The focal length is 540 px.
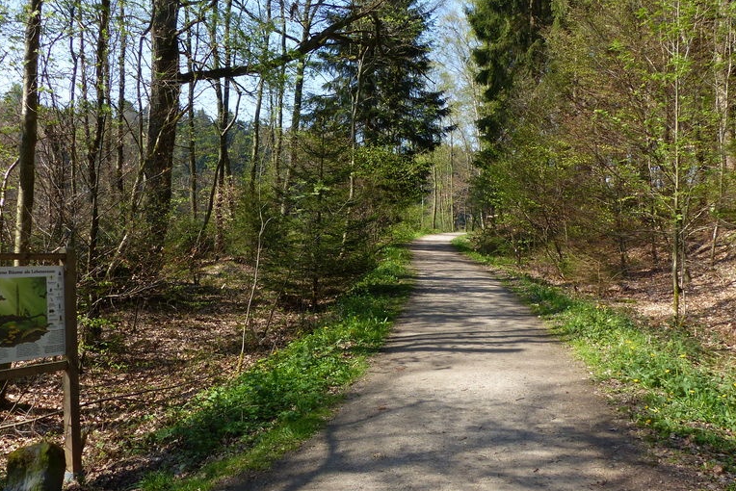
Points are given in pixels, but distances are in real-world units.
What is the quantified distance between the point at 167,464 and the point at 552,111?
14.4 metres

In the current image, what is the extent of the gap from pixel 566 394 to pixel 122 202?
6721 millimetres

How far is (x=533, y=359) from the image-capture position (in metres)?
7.84

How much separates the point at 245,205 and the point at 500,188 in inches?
352

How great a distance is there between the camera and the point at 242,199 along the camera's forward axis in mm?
12317

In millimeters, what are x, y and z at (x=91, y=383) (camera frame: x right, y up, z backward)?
(-4408, -2196, -8513)

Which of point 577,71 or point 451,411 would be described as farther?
point 577,71

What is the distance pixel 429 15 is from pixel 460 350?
15.7 metres

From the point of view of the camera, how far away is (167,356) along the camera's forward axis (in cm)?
1014

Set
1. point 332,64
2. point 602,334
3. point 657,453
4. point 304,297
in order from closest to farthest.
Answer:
point 657,453
point 602,334
point 304,297
point 332,64

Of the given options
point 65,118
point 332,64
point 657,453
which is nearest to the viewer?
point 657,453

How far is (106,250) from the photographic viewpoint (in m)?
7.68

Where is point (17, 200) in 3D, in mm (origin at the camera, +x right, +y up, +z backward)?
(-4639, 595, -7029)

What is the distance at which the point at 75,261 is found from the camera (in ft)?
18.2

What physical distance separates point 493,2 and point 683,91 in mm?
14719

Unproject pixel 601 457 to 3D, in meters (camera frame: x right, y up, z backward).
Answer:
(1.98, -1.80, -4.61)

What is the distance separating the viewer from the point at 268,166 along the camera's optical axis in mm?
14042

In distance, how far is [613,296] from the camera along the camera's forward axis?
13.9 m

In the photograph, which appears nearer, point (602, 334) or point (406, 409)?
point (406, 409)

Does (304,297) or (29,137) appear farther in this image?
(304,297)

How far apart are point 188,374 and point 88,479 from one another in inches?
150

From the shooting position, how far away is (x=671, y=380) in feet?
20.9

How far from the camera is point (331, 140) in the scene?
12211mm
